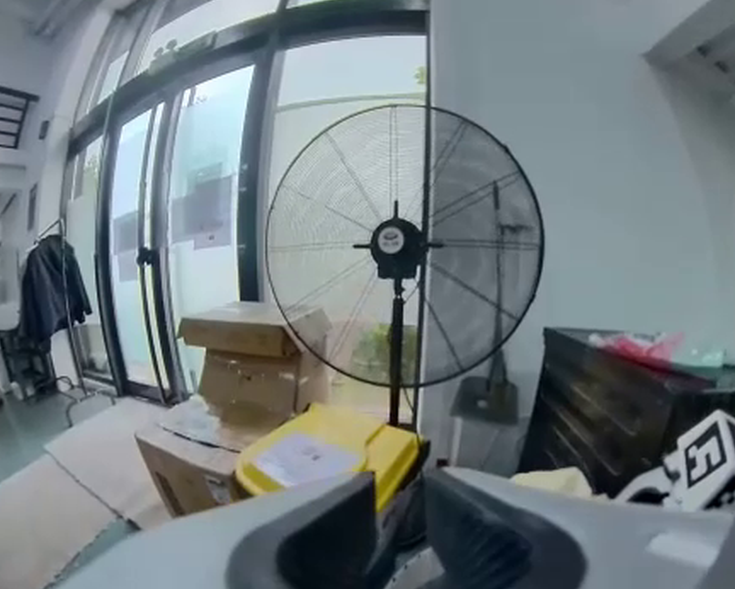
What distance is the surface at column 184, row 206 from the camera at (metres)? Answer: 1.530 metres
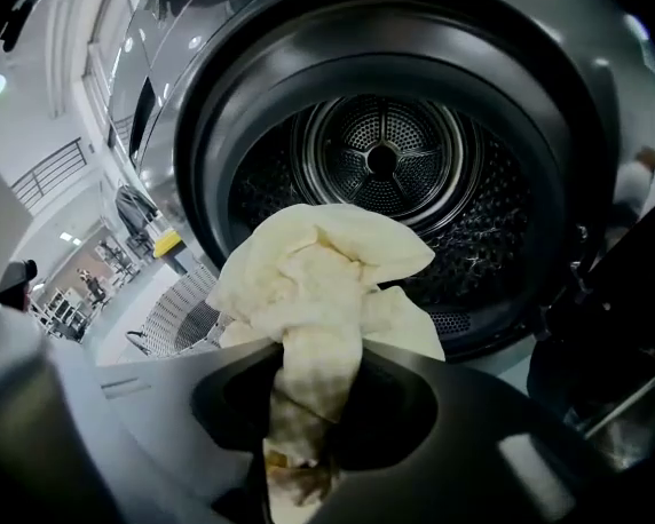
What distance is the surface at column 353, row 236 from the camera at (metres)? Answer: 0.106 metres
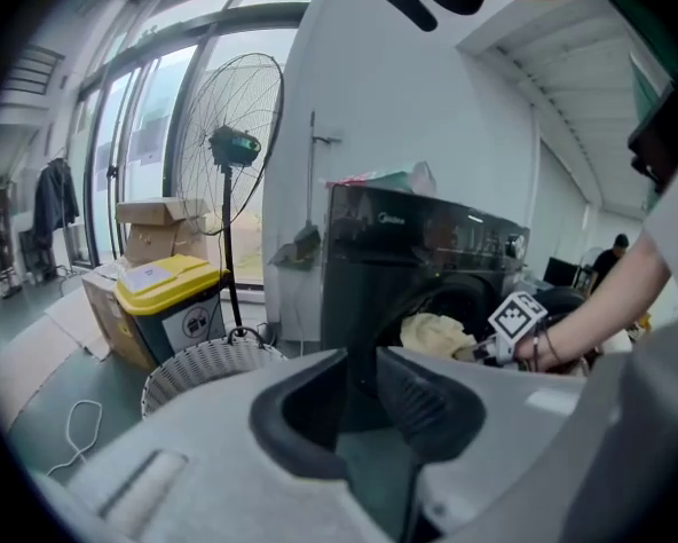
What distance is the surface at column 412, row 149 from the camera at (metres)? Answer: 0.890 metres
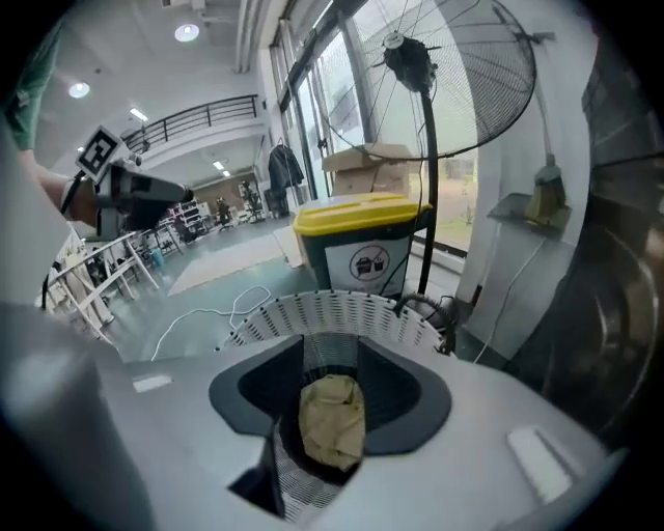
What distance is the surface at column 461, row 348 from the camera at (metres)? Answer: 0.483 metres
